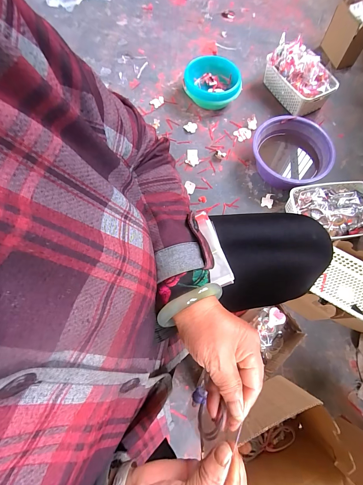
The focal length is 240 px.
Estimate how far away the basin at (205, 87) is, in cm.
100.9
